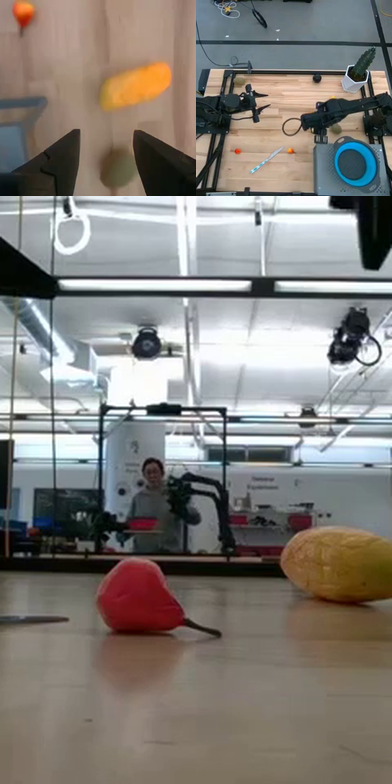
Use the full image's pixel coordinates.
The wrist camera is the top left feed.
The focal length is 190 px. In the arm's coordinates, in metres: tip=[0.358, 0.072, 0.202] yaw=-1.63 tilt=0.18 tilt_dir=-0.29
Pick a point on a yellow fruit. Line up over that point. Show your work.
Yellow fruit: pixel (135, 86)
Spot straight below the gripper: (94, 92)
Error right in the picture ≈ 0.059 m
Error up in the picture ≈ 0.014 m
Picture right, in the arm's axes = (cos(yaw), sin(yaw)) = (cos(-1.63), sin(-1.63)) = (-0.059, -0.998)
Picture up, in the arm's axes = (-sin(yaw), cos(yaw)) = (0.998, -0.059)
Move = error right × picture right + error up × picture up = 0.059 × (-0.059, -0.998) + 0.014 × (0.998, -0.059) = (0.010, -0.060) m
Goal = tip + move = (0.358, 0.072) + (0.010, -0.060) = (0.368, 0.012) m
Distance to move = √(0.010² + (-0.060)²) = 0.061 m
Already lined up (within 0.02 m)? 0.061 ≥ 0.02, so no
